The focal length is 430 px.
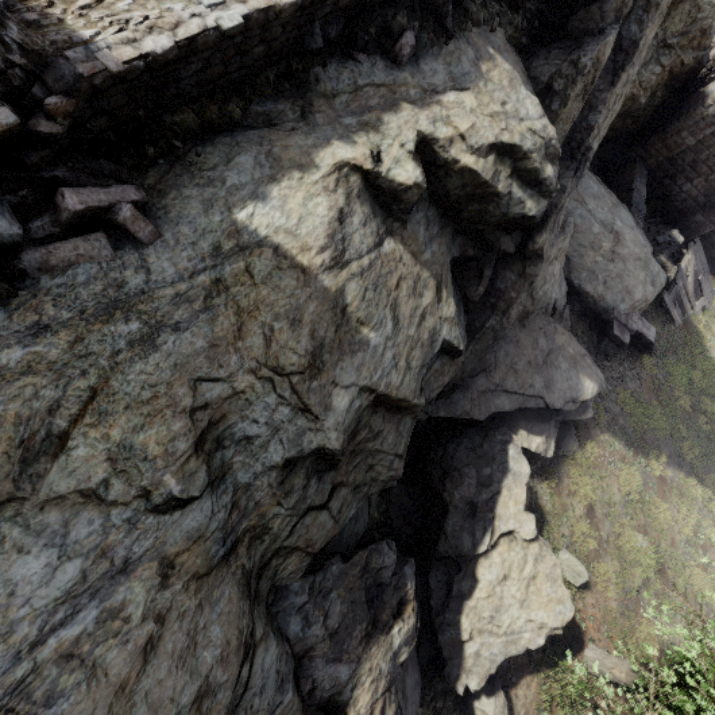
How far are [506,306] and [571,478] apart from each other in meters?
7.39

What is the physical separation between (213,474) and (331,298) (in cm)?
206

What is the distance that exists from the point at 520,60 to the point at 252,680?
32.1ft

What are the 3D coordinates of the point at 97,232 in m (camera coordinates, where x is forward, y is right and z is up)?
(3.59, -2.17, 1.05)

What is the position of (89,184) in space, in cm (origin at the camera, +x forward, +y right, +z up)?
(366, -230, 149)

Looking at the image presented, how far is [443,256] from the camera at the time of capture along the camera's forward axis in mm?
6811

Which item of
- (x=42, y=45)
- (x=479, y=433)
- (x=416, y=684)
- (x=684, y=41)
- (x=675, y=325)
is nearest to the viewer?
(x=42, y=45)

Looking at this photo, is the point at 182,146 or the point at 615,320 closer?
the point at 182,146

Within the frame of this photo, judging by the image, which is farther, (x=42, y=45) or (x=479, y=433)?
(x=479, y=433)

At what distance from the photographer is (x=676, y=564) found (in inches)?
573

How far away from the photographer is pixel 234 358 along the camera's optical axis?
398cm

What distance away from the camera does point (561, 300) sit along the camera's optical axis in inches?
570

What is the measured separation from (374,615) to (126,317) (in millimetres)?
5142

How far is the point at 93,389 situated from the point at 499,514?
879 centimetres

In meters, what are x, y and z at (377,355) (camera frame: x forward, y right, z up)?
(5.14, 0.23, 0.04)

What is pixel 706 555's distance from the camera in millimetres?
15443

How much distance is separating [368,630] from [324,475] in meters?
2.56

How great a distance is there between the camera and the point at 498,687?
31.9ft

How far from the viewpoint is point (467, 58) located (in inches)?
259

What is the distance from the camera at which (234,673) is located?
401 cm

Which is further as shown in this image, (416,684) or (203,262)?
(416,684)

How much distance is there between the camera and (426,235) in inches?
255

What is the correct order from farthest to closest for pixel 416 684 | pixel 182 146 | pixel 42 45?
1. pixel 416 684
2. pixel 182 146
3. pixel 42 45
